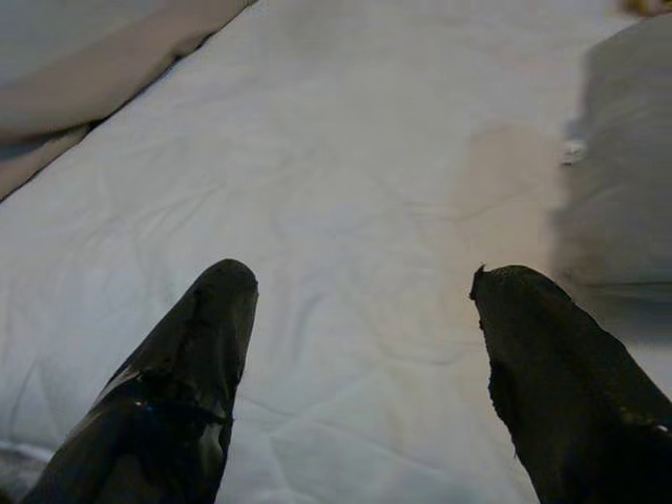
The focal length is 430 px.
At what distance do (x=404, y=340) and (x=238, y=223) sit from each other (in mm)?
177

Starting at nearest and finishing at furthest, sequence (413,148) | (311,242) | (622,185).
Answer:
(622,185)
(311,242)
(413,148)

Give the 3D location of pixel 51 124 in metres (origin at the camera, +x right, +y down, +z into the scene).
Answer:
(-0.312, -0.136, 0.468)

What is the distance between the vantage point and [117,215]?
0.39 metres

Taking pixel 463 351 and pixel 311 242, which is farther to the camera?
pixel 311 242

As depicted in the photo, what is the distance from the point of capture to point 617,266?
20.3 centimetres

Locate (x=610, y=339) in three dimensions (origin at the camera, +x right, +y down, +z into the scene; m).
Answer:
(0.044, 0.015, 0.067)

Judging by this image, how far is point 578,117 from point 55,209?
0.52 m

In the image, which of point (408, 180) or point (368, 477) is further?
point (408, 180)

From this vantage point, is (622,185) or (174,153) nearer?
(622,185)

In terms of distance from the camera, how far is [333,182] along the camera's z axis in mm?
391

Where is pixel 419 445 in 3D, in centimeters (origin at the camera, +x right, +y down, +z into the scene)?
(4.5, 10.6, 22.9)

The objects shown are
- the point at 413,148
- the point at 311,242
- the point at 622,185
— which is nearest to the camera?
the point at 622,185

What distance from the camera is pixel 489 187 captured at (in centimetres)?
36.1

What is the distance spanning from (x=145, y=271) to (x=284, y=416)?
0.17 m

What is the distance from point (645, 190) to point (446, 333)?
0.426ft

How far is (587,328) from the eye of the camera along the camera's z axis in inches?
2.74

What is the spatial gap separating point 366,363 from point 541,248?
0.501ft

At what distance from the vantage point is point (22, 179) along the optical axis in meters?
0.44

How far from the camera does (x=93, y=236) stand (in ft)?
1.22

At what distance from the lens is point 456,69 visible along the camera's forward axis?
536 mm

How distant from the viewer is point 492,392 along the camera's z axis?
3.64 inches

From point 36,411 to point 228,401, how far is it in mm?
290
